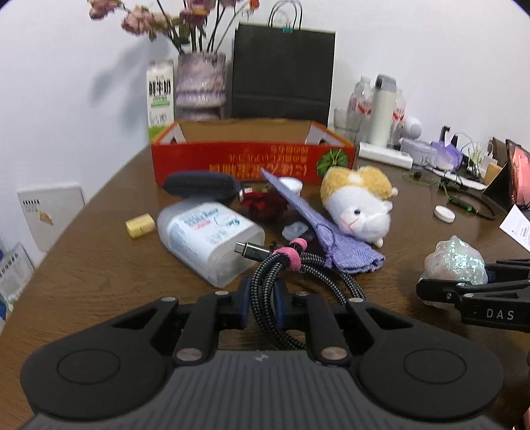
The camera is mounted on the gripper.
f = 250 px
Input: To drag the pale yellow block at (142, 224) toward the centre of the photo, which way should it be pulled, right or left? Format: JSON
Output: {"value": "right"}
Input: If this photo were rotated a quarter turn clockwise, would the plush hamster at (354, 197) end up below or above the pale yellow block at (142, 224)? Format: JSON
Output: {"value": "below"}
